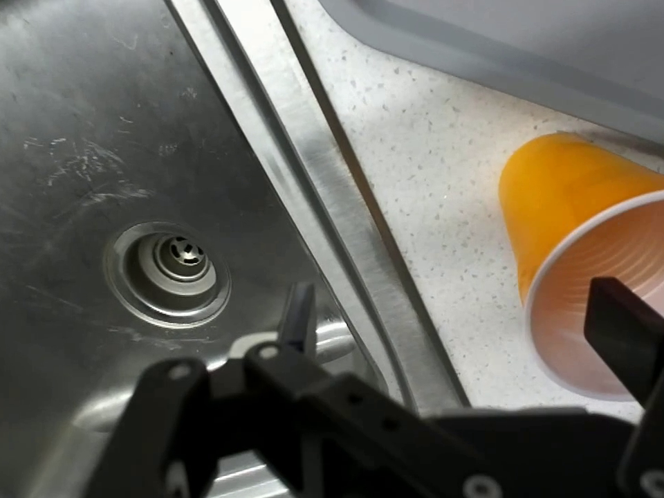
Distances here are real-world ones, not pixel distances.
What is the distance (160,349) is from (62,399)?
124 millimetres

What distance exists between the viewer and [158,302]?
1.675 ft

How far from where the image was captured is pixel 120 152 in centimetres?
42.0

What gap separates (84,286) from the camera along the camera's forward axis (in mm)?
492

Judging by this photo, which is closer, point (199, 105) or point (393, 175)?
point (393, 175)

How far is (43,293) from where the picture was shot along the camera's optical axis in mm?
496

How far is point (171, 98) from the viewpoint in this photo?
0.40 meters

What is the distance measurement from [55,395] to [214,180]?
1.002ft

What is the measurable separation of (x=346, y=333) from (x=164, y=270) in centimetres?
20.0

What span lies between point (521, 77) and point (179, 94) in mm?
263

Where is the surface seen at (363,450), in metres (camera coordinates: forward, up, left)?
(0.083, -0.033, -0.005)

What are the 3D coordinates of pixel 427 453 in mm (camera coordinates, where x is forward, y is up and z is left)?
(76, -31, -14)

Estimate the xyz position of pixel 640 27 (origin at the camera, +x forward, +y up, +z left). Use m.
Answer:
(0.234, 0.107, -0.148)

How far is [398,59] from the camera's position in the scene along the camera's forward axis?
0.821 ft

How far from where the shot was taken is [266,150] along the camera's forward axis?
280mm

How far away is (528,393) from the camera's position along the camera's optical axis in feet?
1.16

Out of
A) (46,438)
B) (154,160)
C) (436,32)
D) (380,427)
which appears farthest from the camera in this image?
(46,438)

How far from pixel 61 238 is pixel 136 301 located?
8.9cm

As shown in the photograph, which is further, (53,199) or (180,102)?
(53,199)

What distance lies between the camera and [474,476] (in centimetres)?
7.1

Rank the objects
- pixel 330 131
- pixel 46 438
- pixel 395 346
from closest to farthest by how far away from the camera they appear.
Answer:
pixel 330 131
pixel 395 346
pixel 46 438

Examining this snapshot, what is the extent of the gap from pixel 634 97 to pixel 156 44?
0.32 metres

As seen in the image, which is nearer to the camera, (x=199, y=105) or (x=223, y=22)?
(x=223, y=22)
